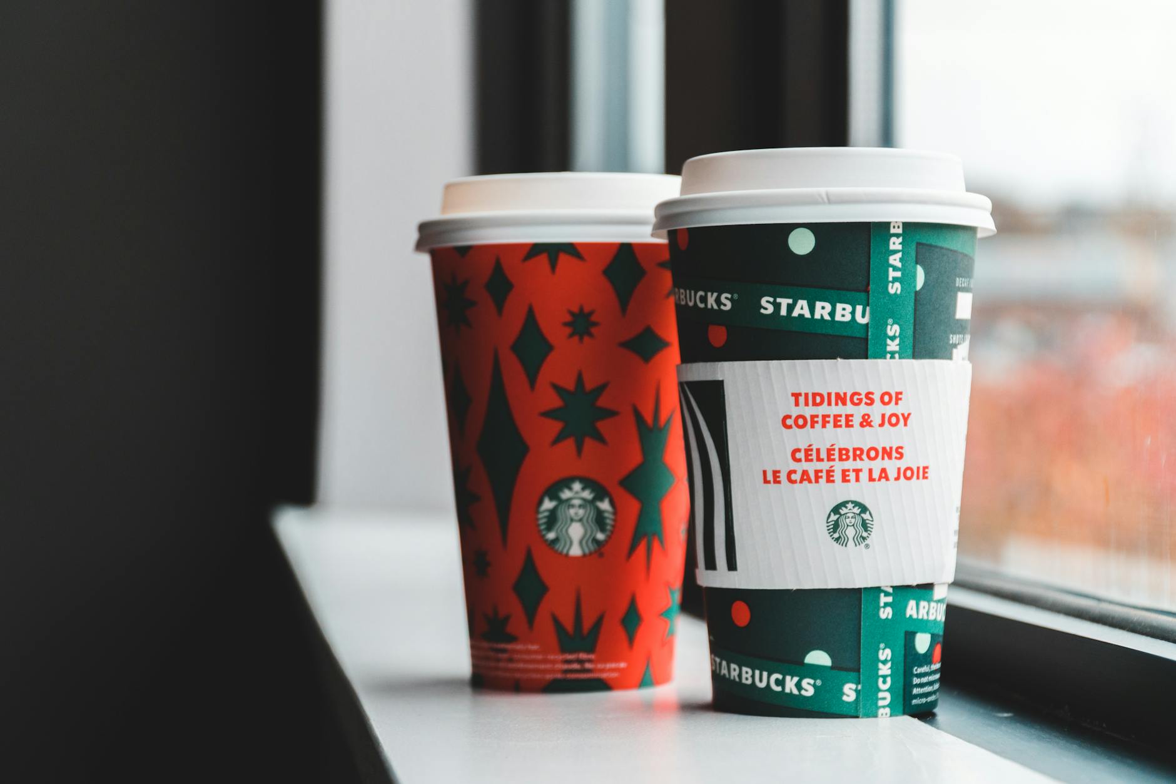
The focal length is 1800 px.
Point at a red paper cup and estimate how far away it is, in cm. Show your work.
Position in the image: (562, 427)
Edge pixels: (545, 177), (580, 689)
Span in the image = √((580 - 545)² + (689 - 177)²) = 513 px
True span ≈ 15.5 cm
Depth = focal length × true span / span in the image = 1800 × 15.5 / 513 = 54.4 cm
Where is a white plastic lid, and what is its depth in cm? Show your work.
Position in the image: (823, 189)
Edge pixels: (658, 204), (990, 201)
Span in the image = √((990 - 658)² + (204 - 201)²) = 332 px
True span ≈ 8.9 cm
Depth = focal length × true span / span in the image = 1800 × 8.9 / 332 = 48.3 cm
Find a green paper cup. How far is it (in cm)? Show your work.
Position in the image: (824, 422)
Edge pixels: (824, 153), (824, 714)
Span in the image = 714 - 153 = 561 px
True span ≈ 15.1 cm
Depth = focal length × true span / span in the image = 1800 × 15.1 / 561 = 48.4 cm
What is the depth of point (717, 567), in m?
0.496
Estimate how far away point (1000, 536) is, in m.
0.604
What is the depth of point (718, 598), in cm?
50.1
